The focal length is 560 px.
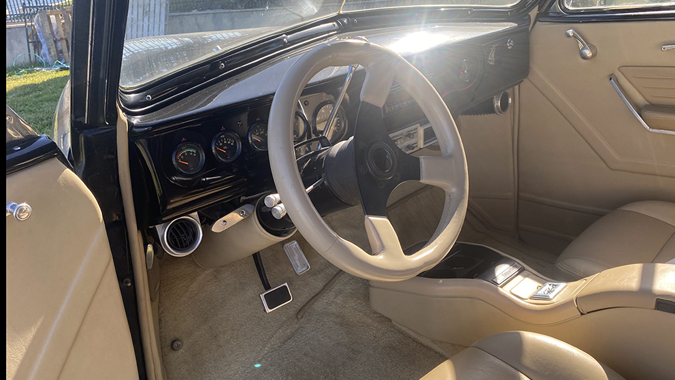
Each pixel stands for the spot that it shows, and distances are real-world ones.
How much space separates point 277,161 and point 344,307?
1253 mm

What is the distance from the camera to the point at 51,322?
1.09m

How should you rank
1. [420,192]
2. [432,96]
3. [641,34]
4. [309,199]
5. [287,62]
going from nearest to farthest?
[309,199] → [432,96] → [287,62] → [641,34] → [420,192]

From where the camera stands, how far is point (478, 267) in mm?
1860

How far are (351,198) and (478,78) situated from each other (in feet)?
3.54

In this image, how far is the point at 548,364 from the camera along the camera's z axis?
1.20 metres

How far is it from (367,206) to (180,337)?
3.66 ft

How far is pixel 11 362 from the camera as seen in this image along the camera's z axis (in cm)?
102

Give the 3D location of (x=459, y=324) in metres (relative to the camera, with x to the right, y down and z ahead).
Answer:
(0.40, 0.44, 1.79)

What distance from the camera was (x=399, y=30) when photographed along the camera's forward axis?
7.05 ft

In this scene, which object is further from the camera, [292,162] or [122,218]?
[122,218]

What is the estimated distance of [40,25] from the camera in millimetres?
1166

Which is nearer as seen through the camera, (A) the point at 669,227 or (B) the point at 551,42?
(A) the point at 669,227

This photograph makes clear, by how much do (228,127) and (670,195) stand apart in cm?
170

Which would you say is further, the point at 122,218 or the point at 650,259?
the point at 650,259

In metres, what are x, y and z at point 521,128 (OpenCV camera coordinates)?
(0.82, -0.27, 2.47)

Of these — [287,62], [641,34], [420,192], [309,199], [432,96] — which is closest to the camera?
[309,199]

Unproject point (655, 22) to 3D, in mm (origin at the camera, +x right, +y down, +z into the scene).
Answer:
(1156, -609, 2020)

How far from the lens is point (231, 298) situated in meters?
2.13

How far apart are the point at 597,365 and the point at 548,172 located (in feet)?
4.52

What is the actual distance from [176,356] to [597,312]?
1381mm

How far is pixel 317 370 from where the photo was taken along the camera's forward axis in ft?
6.55

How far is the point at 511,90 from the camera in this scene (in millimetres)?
2416
